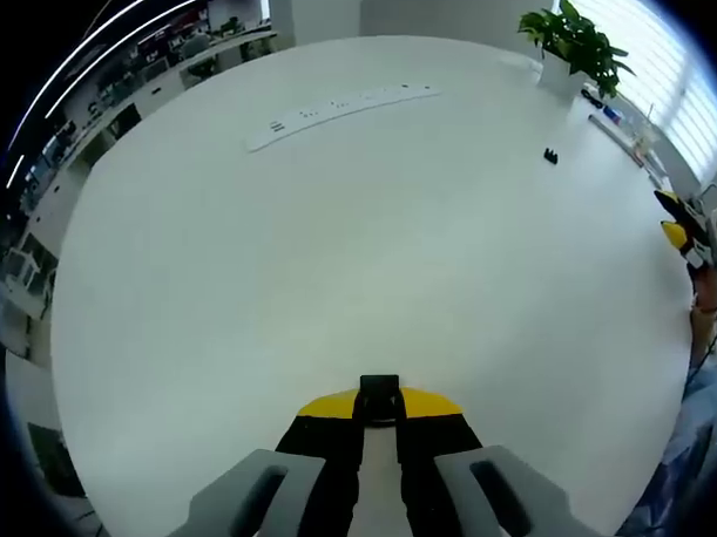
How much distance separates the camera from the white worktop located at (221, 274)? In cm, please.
15.4 cm.

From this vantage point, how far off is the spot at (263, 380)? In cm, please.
12.2 cm.

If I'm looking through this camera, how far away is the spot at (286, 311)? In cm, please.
14.1 cm.

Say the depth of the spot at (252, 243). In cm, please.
16.5 cm.

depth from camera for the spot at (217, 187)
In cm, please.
19.8 cm.

